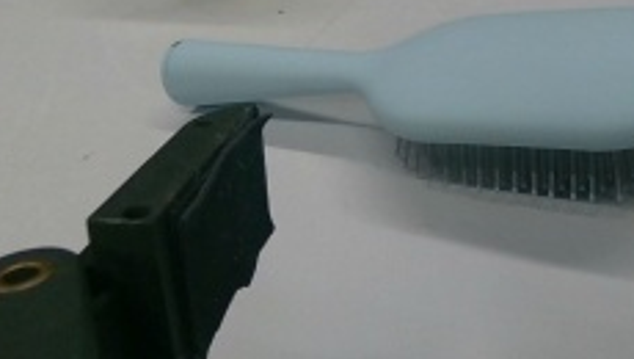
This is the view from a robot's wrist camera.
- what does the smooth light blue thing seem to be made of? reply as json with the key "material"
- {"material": "plastic"}
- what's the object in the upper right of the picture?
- it's a hairbrush.
- Please compute the straight-line distance between the point at (136,244) and the hairbrush located at (486,78).
- 137 millimetres
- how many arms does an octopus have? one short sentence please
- an octopus has eight arms.
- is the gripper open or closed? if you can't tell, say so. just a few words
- can't tell, only one finger clearly shows
- How far is the point at (370,133) located from the point at (467,169)?
- 46 millimetres
